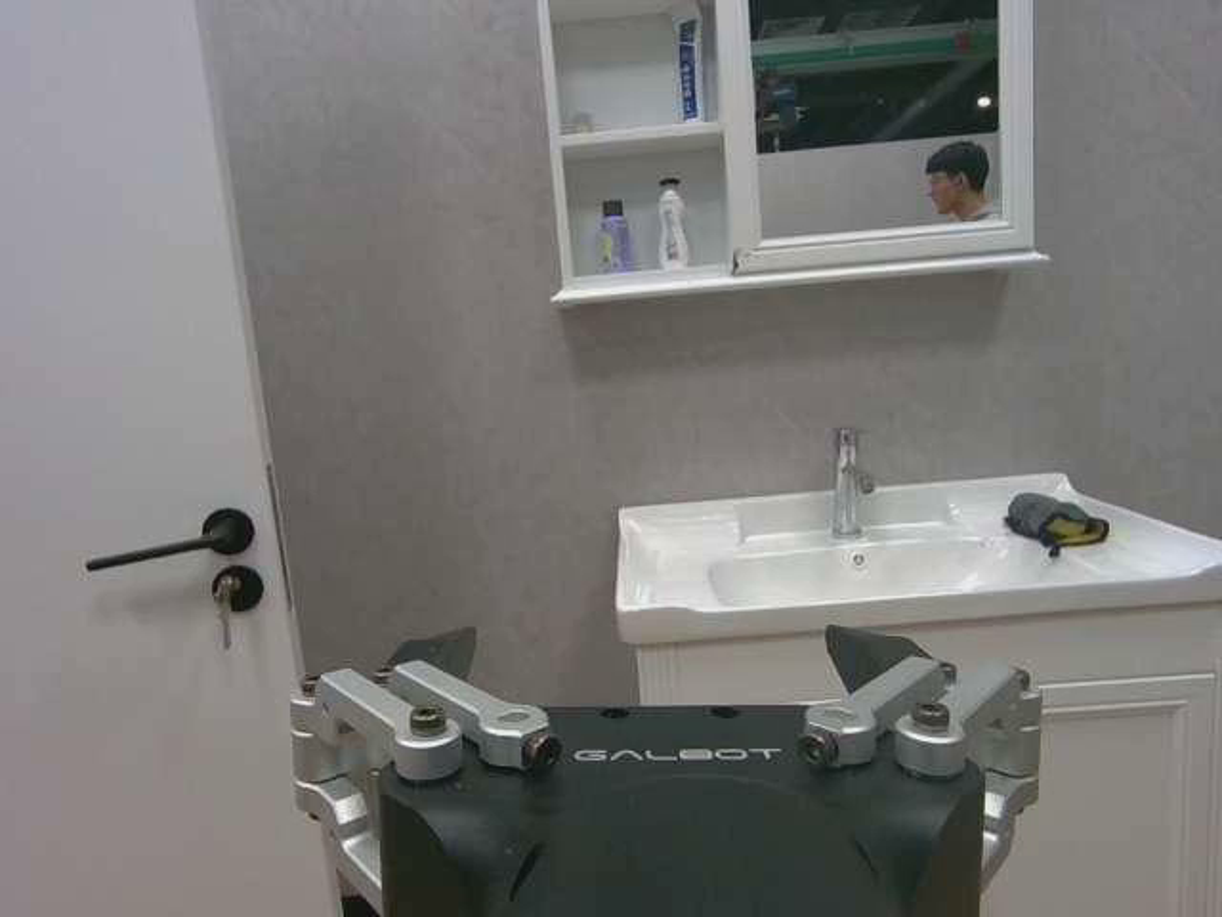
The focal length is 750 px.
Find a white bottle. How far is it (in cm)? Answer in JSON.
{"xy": [673, 243], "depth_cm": 122.8}
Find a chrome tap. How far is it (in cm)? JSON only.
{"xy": [854, 482], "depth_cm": 127.7}
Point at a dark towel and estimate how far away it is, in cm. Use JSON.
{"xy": [1058, 524], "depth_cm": 115.5}
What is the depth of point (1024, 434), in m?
1.341
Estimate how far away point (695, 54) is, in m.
1.221
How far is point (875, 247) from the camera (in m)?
1.185
